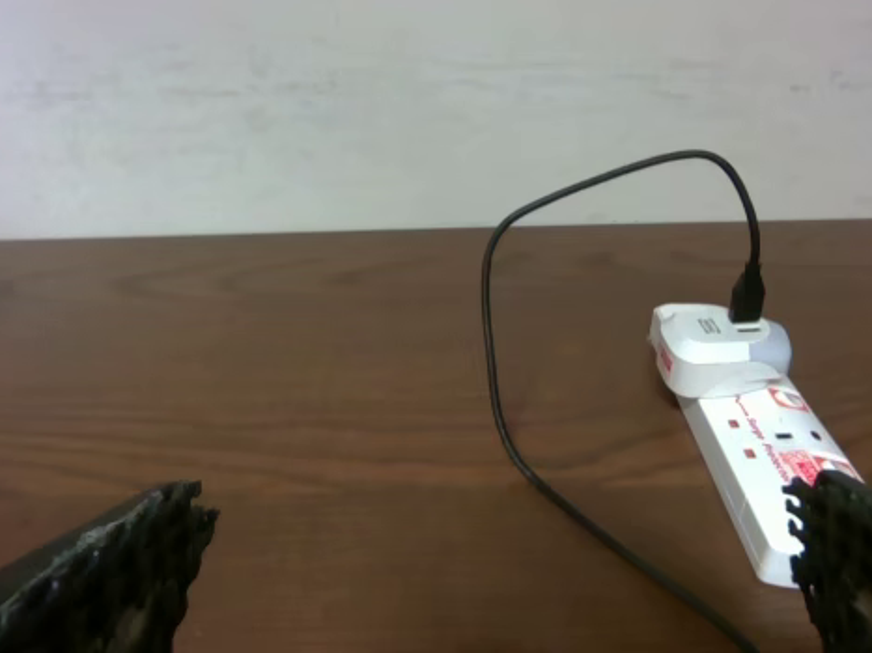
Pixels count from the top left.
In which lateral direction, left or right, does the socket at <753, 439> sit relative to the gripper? right
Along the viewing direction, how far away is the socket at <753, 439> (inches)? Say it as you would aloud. twelve inches
